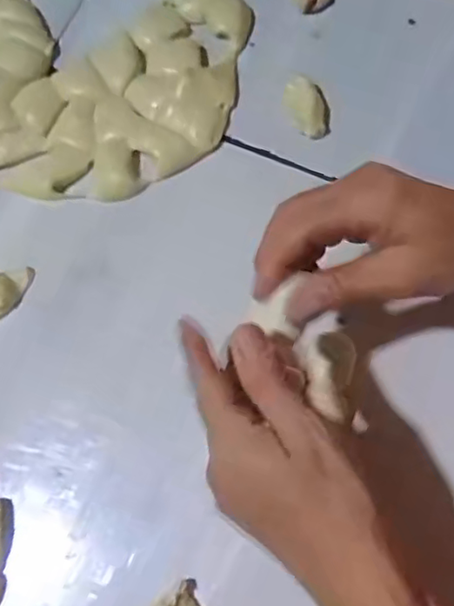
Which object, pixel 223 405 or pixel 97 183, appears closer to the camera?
pixel 223 405

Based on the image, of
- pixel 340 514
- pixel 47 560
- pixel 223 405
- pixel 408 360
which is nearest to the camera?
pixel 340 514

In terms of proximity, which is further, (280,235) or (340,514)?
(280,235)

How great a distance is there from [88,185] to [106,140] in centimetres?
3.7

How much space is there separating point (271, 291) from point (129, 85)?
25.9 cm

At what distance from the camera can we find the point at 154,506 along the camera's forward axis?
0.775 m

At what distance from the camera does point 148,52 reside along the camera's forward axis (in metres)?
0.496

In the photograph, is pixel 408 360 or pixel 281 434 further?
pixel 408 360

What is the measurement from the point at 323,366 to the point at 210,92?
0.769 feet

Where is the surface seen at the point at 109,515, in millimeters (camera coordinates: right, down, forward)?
(-147, 267, 748)

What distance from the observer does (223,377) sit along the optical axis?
1.004ft

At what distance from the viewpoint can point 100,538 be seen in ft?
2.418

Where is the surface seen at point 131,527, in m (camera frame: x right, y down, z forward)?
(-0.120, 0.286, 0.754)

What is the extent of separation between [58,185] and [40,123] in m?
0.055

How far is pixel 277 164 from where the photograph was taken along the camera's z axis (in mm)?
470

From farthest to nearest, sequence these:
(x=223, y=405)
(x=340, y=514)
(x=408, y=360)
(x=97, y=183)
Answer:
(x=97, y=183) > (x=408, y=360) > (x=223, y=405) > (x=340, y=514)

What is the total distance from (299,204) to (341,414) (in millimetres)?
143

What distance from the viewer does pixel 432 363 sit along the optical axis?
15.87 inches

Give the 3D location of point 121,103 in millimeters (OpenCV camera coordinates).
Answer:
(-81, -155, 485)

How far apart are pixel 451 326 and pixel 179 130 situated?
9.83 inches

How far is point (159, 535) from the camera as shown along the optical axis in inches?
30.16

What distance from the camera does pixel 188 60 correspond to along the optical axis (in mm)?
488

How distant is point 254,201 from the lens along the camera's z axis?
1.615 feet
